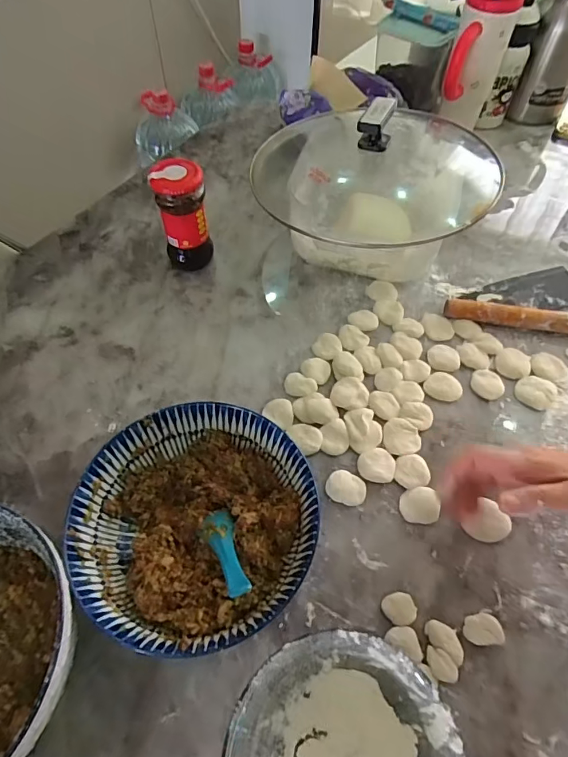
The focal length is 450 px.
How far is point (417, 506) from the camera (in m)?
0.46
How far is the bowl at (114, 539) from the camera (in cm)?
41.5
